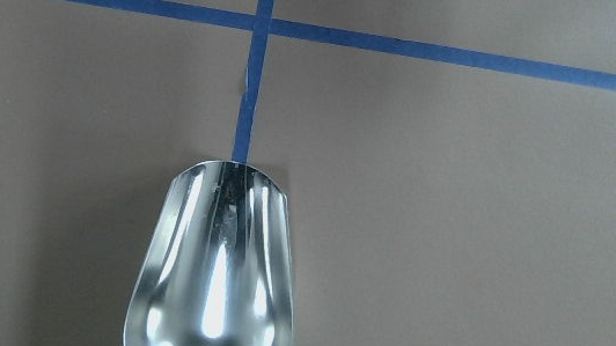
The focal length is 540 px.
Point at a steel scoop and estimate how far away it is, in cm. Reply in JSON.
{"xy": [207, 323], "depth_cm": 32.0}
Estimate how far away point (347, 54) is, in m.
0.339
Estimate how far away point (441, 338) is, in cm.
34.4
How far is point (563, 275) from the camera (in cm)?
34.3
